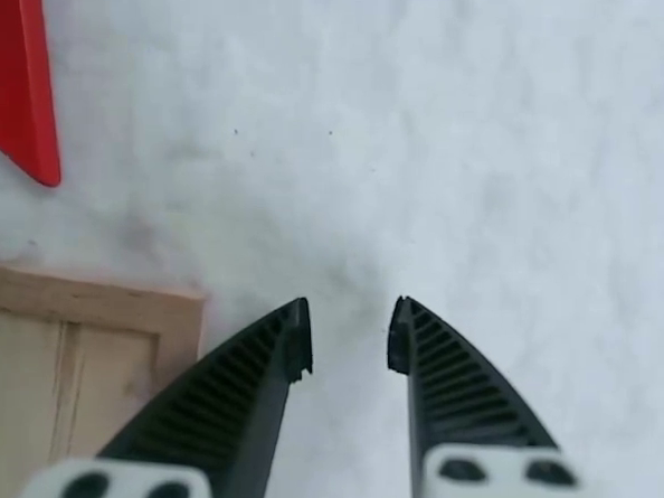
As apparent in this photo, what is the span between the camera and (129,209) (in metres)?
0.128

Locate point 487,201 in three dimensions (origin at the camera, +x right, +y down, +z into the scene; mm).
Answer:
(41, -12, 131)

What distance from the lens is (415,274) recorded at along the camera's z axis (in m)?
0.133

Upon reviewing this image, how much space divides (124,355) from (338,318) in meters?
0.055

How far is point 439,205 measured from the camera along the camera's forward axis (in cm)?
13.1

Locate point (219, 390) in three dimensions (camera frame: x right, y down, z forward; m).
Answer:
(-0.021, 0.026, 0.094)

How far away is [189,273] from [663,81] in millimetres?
131

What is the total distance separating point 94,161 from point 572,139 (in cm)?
12.0

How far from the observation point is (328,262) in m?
0.132

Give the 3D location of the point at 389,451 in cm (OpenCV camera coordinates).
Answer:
(1.6, 5.5, 13.7)

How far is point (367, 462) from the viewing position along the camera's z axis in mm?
138

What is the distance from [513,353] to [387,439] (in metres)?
0.042

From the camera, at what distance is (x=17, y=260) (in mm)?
127

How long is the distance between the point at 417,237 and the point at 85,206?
84 millimetres

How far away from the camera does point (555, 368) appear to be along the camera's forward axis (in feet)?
0.450

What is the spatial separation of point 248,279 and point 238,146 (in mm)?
34

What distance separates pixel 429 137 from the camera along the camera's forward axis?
0.421ft

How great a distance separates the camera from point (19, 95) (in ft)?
0.380
